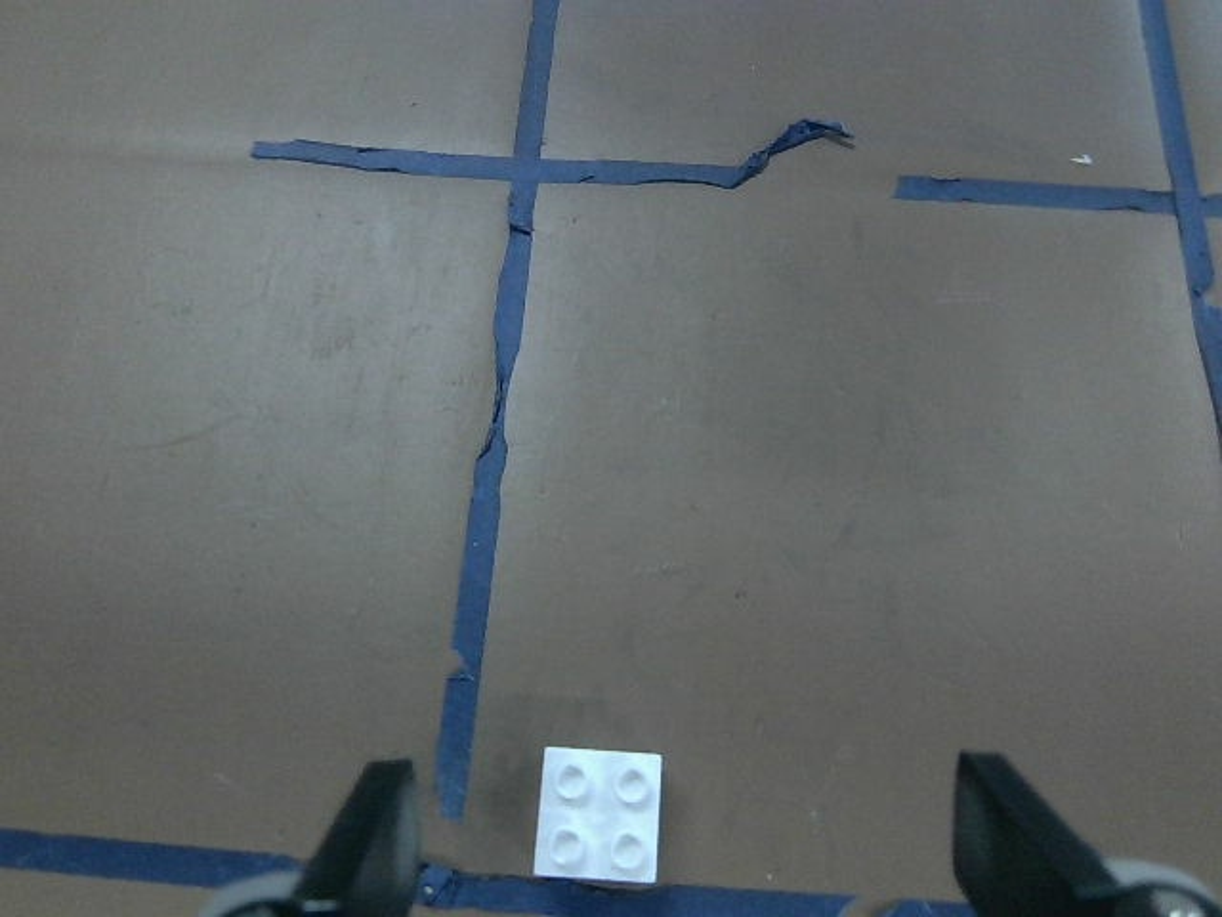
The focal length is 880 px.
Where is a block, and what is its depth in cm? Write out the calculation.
Position in the image: (600, 797)
Endpoints: (540, 811), (658, 819)
Span in pixels = √((658 − 540)² + (819 − 811)²) = 118 px
Physical span ≈ 3.1 cm
Depth = focal length × physical span ÷ span in pixels = 880 × 3.1 ÷ 118 = 23.1 cm
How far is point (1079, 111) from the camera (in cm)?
33.0
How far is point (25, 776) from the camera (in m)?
0.254
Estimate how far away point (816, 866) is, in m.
0.244
